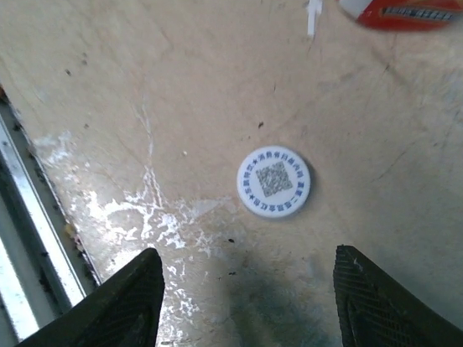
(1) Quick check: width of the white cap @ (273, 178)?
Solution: Around 2.9 centimeters across.
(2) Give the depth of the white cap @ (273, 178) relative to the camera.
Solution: It's about 13.1 centimeters away.
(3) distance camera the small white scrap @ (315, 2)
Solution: Roughly 16.5 centimeters from the viewpoint.
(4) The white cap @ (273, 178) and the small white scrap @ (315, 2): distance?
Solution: 9.6 centimeters
